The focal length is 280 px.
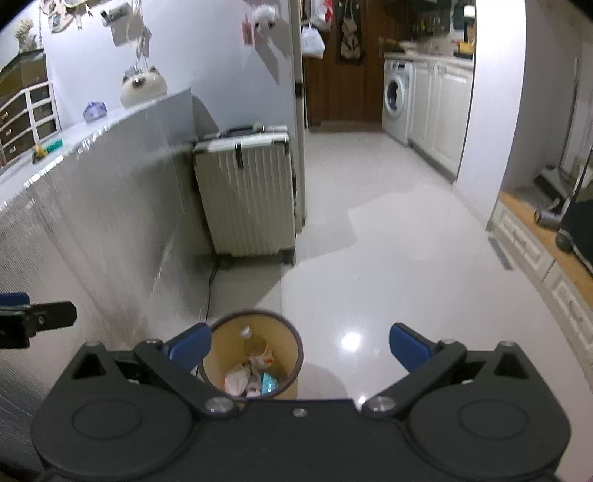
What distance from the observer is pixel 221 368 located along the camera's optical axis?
679 millimetres

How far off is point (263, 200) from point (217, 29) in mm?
711

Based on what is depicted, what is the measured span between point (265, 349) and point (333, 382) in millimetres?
246

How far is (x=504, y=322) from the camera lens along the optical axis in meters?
0.866

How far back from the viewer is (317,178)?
1.840 metres

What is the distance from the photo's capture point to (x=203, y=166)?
87.7 centimetres

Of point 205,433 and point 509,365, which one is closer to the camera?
point 205,433

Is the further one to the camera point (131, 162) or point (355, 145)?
point (355, 145)

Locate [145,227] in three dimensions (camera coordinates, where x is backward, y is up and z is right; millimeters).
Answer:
(-569, 72, -369)

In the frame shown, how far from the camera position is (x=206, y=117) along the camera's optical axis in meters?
0.960

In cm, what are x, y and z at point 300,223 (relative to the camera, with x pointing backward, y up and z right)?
(-133.6, 16.8, -1.4)

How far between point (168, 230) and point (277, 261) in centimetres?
57.9

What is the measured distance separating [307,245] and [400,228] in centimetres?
49.9

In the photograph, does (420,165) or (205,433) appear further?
(420,165)

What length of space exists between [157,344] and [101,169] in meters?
0.474

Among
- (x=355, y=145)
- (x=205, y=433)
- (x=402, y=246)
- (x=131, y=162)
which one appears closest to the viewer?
(x=205, y=433)

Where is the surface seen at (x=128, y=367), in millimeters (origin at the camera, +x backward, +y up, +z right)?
(-77, -39, -61)

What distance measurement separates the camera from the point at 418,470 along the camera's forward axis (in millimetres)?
35

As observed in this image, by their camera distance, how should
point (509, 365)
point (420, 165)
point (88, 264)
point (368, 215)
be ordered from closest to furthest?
point (509, 365) → point (88, 264) → point (368, 215) → point (420, 165)

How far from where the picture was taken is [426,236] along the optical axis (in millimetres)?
1302

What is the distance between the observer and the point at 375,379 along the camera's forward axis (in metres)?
0.776

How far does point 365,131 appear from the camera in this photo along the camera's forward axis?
2.768 m

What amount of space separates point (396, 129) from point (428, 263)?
1.845 meters
